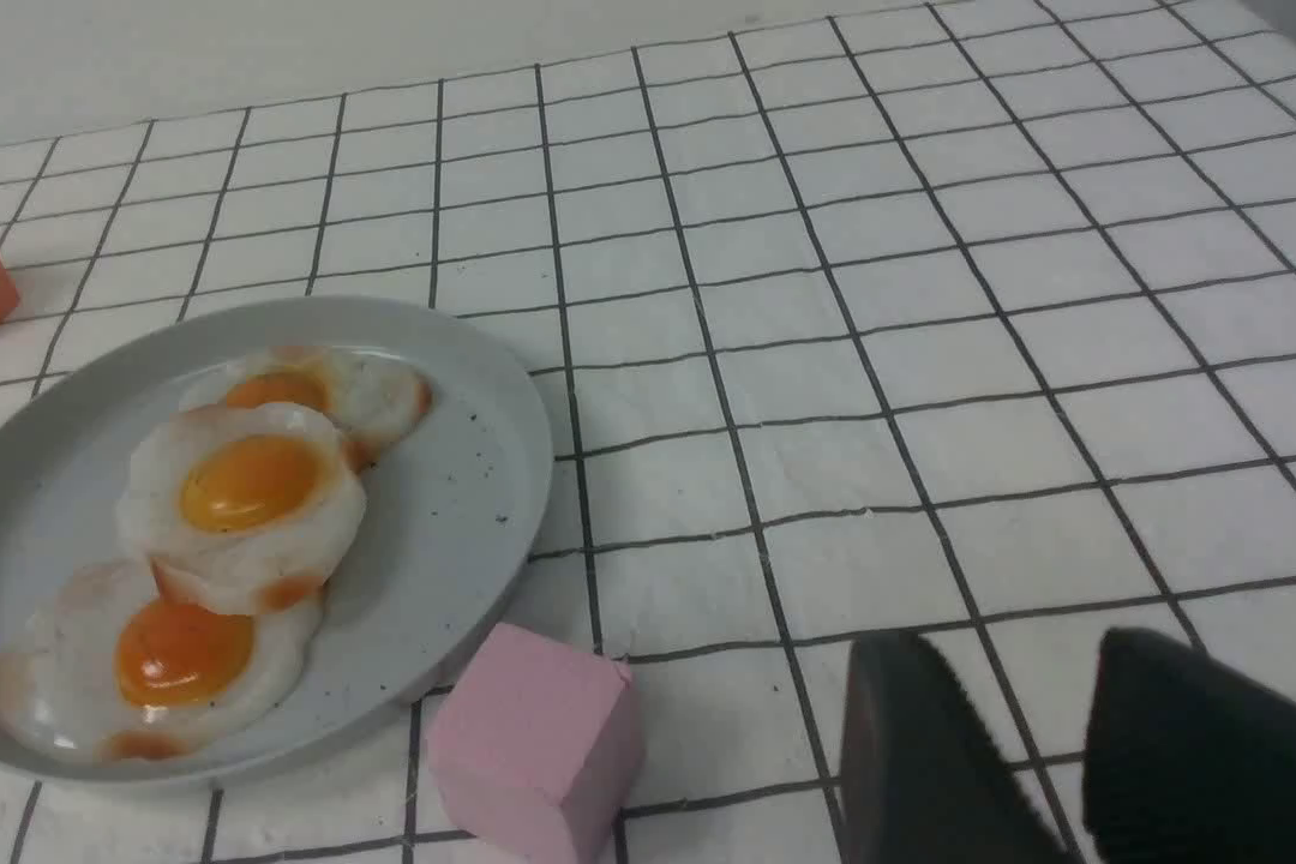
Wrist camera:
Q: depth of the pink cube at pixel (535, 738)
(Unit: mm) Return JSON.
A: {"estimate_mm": 227}
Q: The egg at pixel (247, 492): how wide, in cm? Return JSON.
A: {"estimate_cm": 7.4}
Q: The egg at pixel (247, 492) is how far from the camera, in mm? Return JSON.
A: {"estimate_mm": 313}
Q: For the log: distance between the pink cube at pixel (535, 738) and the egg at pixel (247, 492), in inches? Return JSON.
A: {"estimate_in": 5.1}
